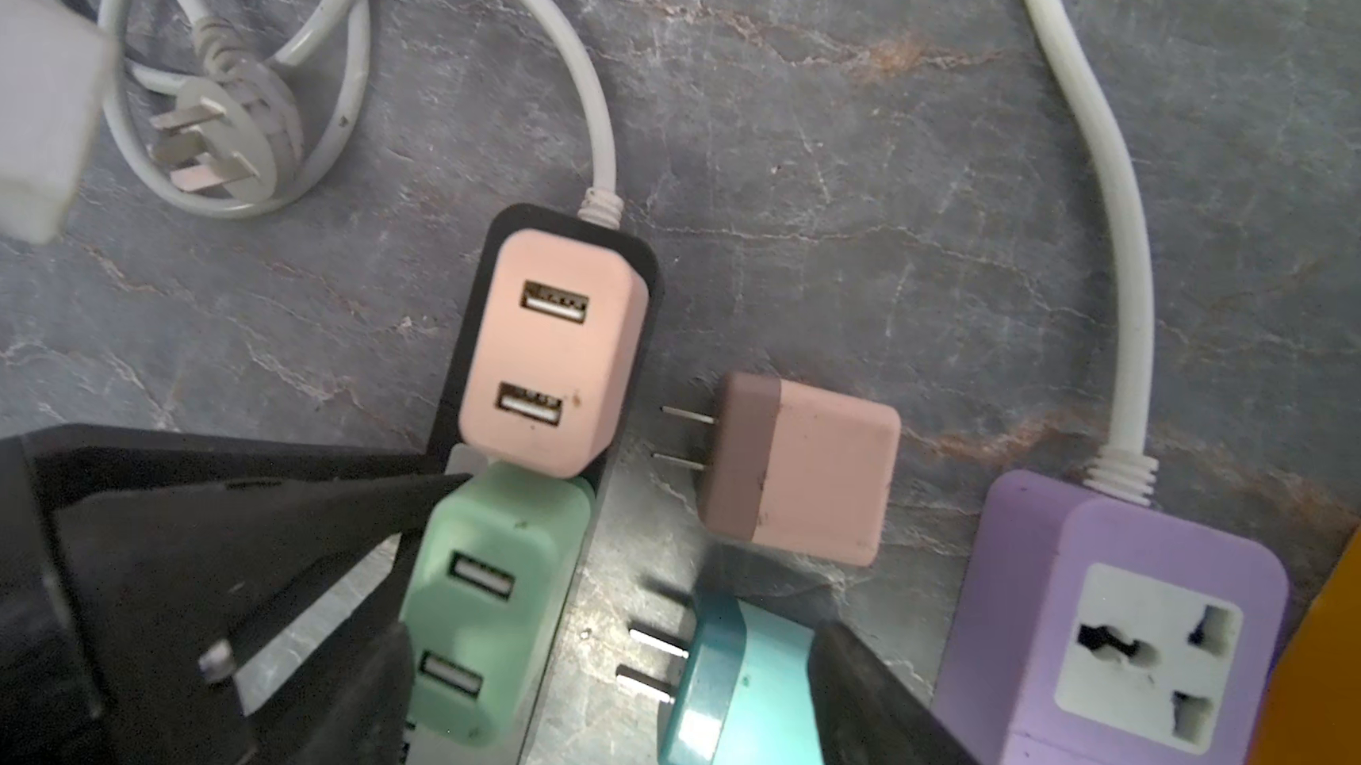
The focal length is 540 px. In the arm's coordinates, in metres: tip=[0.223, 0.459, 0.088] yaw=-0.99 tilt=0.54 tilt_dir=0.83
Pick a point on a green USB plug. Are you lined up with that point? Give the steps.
Green USB plug: pixel (503, 538)
Going straight down, the gripper lands at: (636, 530)
Error right in the image ≈ -0.018 m
Error up in the image ≈ 0.018 m
Image right, in the arm's axes = (cos(yaw), sin(yaw)) = (cos(-0.99), sin(-0.99)) = (0.549, -0.836)
Image up, in the arm's axes = (-sin(yaw), cos(yaw)) = (0.836, 0.549)
Move = error right × image right + error up × image up = -0.018 × (0.549, -0.836) + 0.018 × (0.836, 0.549) = (0.005, 0.025) m
Goal = tip + move = (0.223, 0.459) + (0.005, 0.025) = (0.228, 0.484) m
Length of the move = √(0.005² + 0.025²) = 0.025 m
Lined up (within 0.02 m)? 0.025 ≥ 0.02, so no
